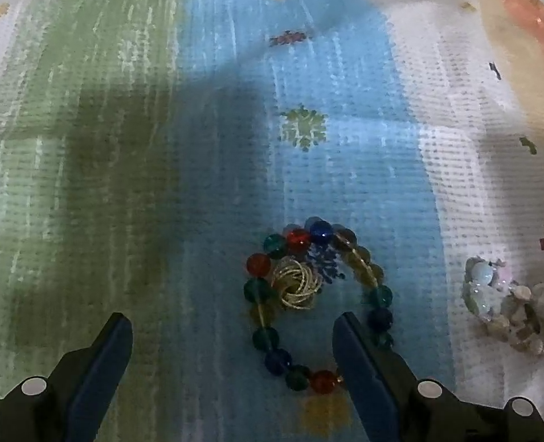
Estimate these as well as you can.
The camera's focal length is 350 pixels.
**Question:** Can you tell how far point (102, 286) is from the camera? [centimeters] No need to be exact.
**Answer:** about 12 centimeters

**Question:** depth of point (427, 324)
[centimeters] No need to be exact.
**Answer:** about 13 centimeters

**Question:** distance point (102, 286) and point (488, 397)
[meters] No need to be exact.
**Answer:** about 0.17 meters

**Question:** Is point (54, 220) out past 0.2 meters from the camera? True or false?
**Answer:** false

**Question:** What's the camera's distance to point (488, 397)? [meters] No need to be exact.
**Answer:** about 0.12 meters

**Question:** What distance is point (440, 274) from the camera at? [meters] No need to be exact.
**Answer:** about 0.14 meters

